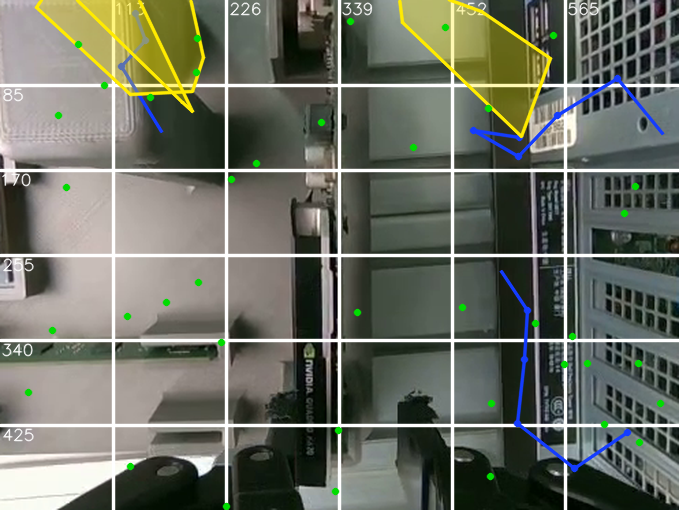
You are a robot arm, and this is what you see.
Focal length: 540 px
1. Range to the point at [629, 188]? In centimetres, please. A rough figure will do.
Looking through the camera, the point at [629, 188] is about 20cm away.
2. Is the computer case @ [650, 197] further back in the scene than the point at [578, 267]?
No
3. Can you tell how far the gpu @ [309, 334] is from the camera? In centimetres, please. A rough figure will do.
The z-distance from the camera to the gpu @ [309, 334] is 17cm.
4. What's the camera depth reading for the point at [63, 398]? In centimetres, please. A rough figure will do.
In camera coordinates, the point at [63, 398] has a depth of 24cm.
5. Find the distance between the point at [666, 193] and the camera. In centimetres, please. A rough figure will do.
The camera is separated from the point at [666, 193] by 17cm.
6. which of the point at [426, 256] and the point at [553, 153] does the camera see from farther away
Between the point at [426, 256] and the point at [553, 153], the greater distance from the camera belongs to the point at [426, 256].
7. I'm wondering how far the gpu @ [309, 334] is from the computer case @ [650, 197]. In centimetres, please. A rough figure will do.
The distance separating the computer case @ [650, 197] and the gpu @ [309, 334] is roughly 12cm.
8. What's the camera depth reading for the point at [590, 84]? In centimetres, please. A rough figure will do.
Seen from the camera, the point at [590, 84] lies at a depth of 17cm.
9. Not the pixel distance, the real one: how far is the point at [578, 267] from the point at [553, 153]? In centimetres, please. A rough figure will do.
The Euclidean distance from the point at [578, 267] to the point at [553, 153] measures 5cm.
